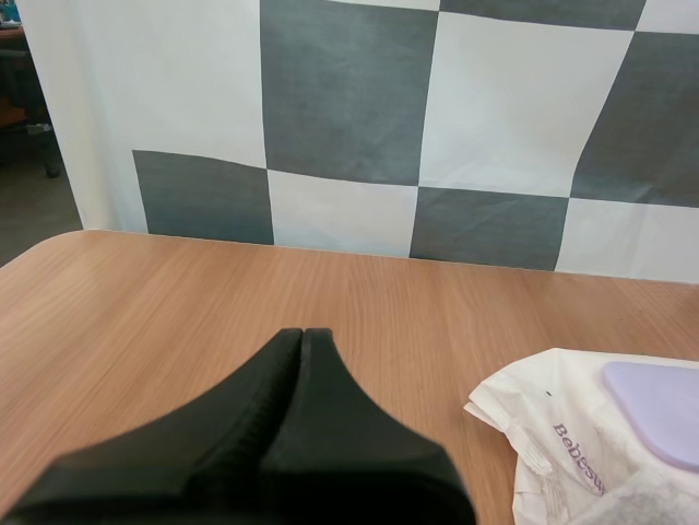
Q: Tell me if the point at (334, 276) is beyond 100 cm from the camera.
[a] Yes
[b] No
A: [b]
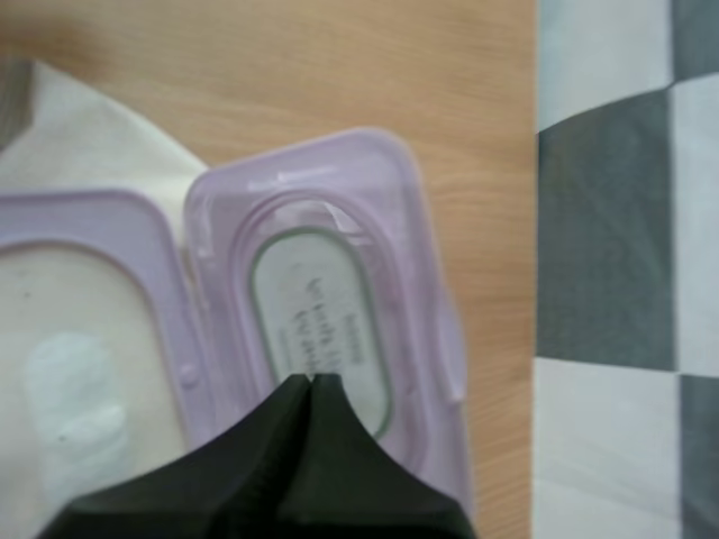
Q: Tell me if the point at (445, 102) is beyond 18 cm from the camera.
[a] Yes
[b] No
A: [a]
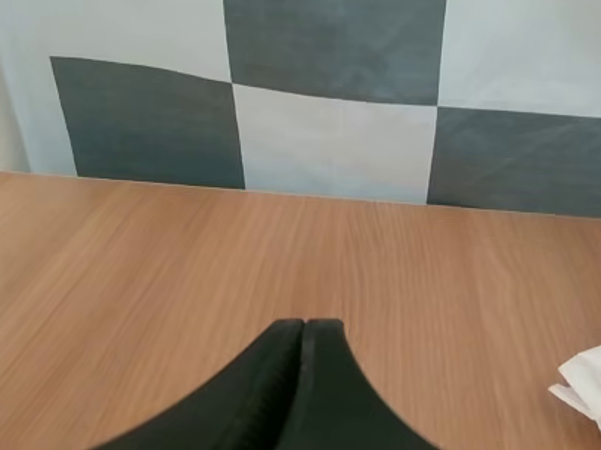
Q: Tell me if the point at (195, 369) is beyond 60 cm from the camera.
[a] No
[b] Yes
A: [a]
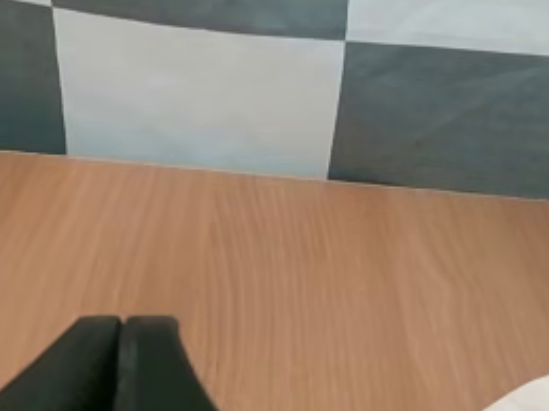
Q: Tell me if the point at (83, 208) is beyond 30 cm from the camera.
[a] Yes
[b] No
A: [a]
